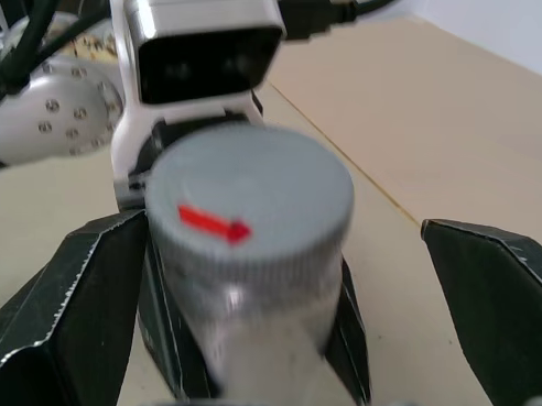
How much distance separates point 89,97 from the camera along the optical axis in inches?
8.22

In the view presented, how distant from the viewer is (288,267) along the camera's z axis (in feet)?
0.285

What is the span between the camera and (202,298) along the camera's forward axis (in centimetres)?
9.1

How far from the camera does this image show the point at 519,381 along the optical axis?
7.2cm

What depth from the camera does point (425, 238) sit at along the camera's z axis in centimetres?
9.9

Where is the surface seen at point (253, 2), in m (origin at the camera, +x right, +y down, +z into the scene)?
(-0.005, -0.055, 0.116)

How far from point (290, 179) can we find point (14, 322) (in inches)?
2.39

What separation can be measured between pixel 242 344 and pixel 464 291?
47 mm

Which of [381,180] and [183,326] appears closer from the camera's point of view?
[183,326]

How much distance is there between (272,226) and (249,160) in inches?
0.91

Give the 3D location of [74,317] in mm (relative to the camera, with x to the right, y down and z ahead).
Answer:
(-28, 16, 61)

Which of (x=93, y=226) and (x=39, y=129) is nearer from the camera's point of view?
(x=93, y=226)

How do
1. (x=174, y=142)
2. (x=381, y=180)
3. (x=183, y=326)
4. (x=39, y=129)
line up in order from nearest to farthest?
(x=183, y=326) → (x=174, y=142) → (x=39, y=129) → (x=381, y=180)

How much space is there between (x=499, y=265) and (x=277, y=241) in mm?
40

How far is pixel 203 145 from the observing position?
0.112 meters

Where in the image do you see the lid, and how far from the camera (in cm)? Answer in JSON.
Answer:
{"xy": [251, 204], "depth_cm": 9.3}

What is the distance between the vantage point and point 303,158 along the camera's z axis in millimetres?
106

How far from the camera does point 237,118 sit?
0.523ft
